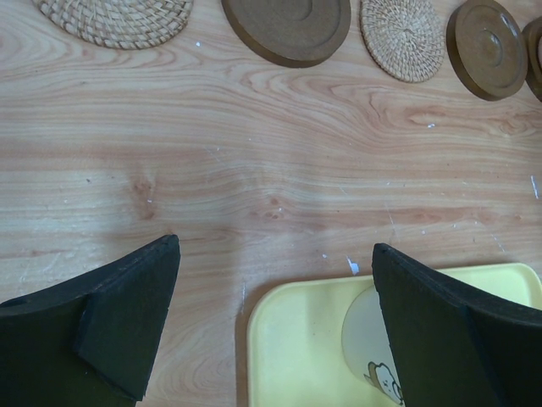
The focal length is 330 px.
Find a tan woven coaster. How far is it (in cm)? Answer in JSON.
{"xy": [127, 25], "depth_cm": 21.7}
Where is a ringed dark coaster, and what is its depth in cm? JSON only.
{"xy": [296, 34], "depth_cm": 25.9}
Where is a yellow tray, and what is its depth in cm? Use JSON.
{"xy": [298, 369], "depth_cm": 23.8}
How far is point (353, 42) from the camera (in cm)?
29.1
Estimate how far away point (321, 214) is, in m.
0.261
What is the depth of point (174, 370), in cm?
21.1
